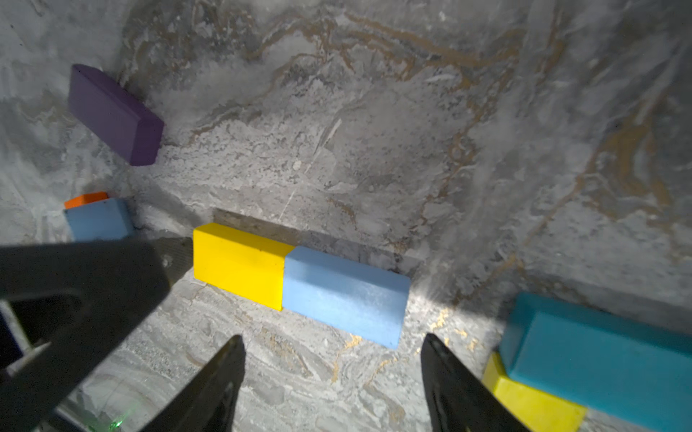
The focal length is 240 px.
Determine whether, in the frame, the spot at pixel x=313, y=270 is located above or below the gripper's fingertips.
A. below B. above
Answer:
B
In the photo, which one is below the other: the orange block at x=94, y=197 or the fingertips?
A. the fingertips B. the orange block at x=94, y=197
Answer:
A
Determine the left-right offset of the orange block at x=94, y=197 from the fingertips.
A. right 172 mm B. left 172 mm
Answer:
B
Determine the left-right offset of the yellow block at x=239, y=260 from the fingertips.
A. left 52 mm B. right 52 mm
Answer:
A
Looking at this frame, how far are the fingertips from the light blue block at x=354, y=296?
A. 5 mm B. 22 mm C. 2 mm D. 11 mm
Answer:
B
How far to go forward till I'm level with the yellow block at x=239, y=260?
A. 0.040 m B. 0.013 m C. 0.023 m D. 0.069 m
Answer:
A
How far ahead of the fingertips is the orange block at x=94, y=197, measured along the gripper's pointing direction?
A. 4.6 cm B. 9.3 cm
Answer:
B
